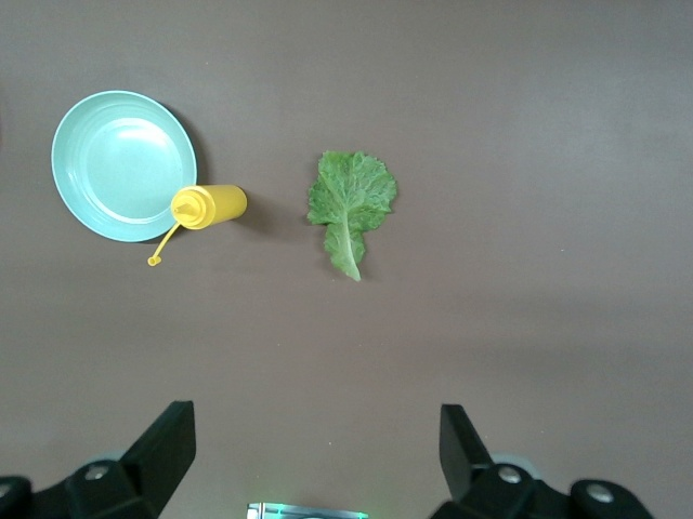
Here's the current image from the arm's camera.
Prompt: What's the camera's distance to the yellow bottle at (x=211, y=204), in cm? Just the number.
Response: 45.0

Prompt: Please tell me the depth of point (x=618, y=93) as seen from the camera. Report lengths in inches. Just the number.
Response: 21.2

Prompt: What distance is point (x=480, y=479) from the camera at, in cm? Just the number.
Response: 10.6

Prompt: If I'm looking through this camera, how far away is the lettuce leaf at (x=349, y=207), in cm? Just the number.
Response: 56.3

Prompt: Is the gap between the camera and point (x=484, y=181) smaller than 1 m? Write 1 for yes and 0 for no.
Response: 1

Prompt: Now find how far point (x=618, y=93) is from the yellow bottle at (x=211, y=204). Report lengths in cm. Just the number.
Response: 52.9

